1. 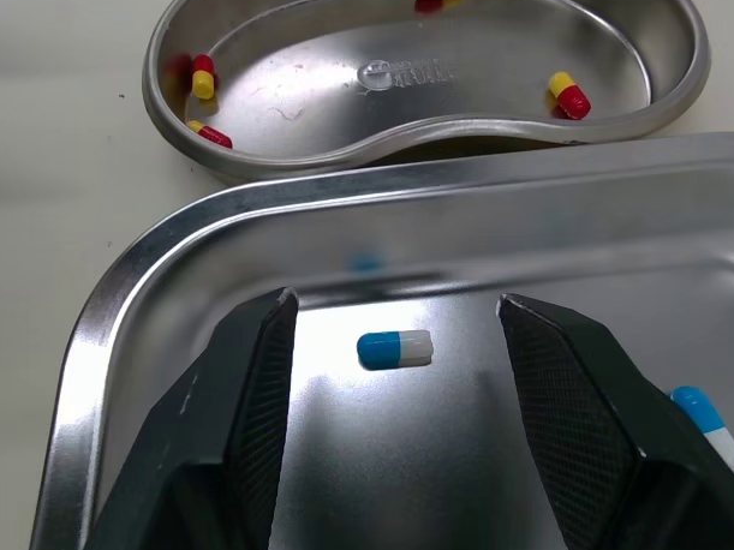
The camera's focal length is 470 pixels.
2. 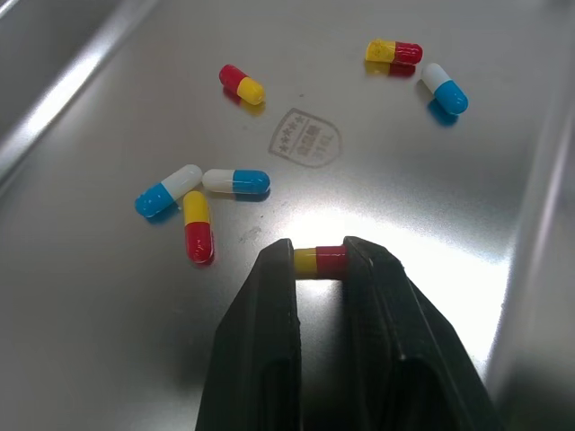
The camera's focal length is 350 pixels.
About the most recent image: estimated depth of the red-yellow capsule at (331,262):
3.9 inches
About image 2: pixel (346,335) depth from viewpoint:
3.8 inches
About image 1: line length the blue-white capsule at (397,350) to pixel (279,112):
4.1 inches
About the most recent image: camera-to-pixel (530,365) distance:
3.7 inches
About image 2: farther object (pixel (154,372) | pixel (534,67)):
pixel (534,67)
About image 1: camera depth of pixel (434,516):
4.3 inches
